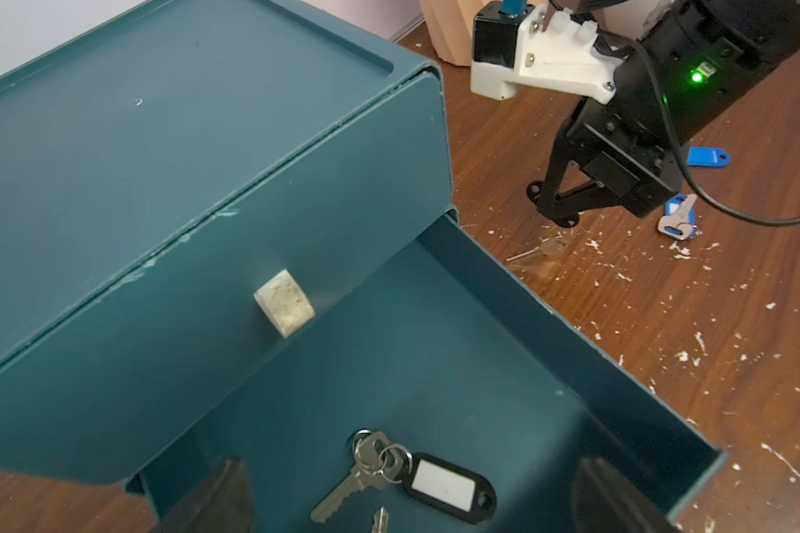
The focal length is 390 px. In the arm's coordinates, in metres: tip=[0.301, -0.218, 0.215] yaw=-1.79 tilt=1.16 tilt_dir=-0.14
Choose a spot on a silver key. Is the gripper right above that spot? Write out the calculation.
Silver key: at (379, 530)
Where the gripper would land: (455, 524)
Error right in the picture ≈ -0.037 m
Error up in the picture ≈ -0.002 m
Picture right, in the arm's axes = (cos(yaw), sin(yaw)) = (cos(-1.79), sin(-1.79)) = (-0.217, -0.976)
Picture up, in the arm's axes = (-sin(yaw), cos(yaw)) = (0.976, -0.217)
Move = error right × picture right + error up × picture up = -0.037 × (-0.217, -0.976) + (-0.002) × (0.976, -0.217) = (0.006, 0.037) m
Goal = tip + move = (0.301, -0.218) + (0.006, 0.037) = (0.307, -0.181) m
Length of the move = √(0.006² + 0.037²) = 0.037 m
Lined up (within 0.02 m)? 0.037 ≥ 0.02, so no
